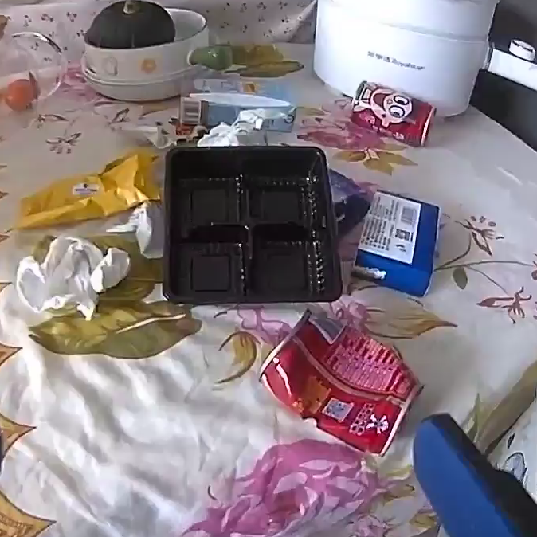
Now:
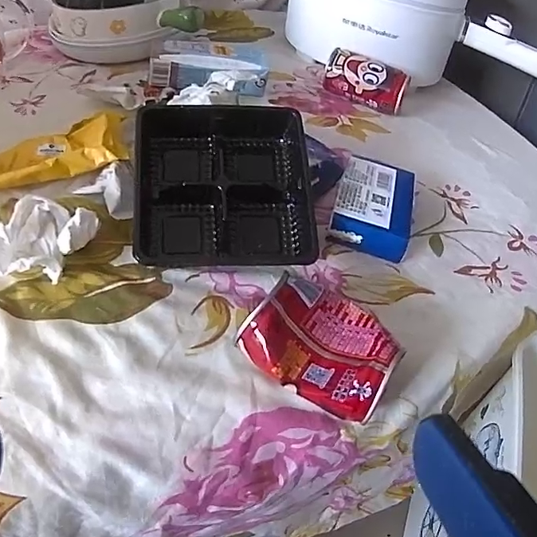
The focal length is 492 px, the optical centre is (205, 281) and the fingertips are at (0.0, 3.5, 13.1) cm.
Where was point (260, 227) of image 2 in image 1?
[286, 265]
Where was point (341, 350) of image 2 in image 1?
[360, 384]
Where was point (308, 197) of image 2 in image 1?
[333, 235]
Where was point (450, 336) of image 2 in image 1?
[470, 369]
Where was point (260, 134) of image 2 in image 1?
[286, 172]
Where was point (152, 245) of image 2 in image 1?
[181, 284]
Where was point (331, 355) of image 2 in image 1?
[351, 390]
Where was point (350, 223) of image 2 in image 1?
[373, 259]
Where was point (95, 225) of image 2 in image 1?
[126, 264]
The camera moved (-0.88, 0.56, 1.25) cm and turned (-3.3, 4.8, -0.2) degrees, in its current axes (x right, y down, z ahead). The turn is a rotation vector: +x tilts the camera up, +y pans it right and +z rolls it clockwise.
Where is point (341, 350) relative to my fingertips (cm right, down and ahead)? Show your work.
Match in image 1: (360, 384)
Lens distortion: too large to triangulate
Depth by eye ~ 25.1 cm
Right of the camera ~ 7.2 cm
Down from the camera ~ 3.6 cm
From the fingertips = (right, down, depth) - fingertips = (7.2, 3.6, 25.1) - (0.0, 3.5, 13.1) = (7.2, 0.1, 12.0) cm
Between the fingers? no
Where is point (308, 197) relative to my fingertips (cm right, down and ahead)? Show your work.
Match in image 1: (333, 235)
Lens distortion: small
Corrected for the turn = (333, 235) rotated by (3.3, -4.8, 0.2) degrees = (291, 208)
Disparity in x = 291 - 308 = -17 px
Pixels from centre = 291 - 205 = 86 px
Depth = (focal length * move right - pixels from centre * move ahead) / disparity = (492 * (-0.88) - 86 * 1.25) / (-17) = (-432.96 - 107.5) / (-17) = -540.46 / (-17) = 31.8 cm
Right of the camera ~ 6.8 cm
Down from the camera ~ -5.5 cm
From the fingertips = (right, down, depth) - fingertips = (6.8, -5.5, 31.8) - (0.0, 3.5, 13.1) = (6.8, -9.0, 18.7) cm
Between the fingers? no
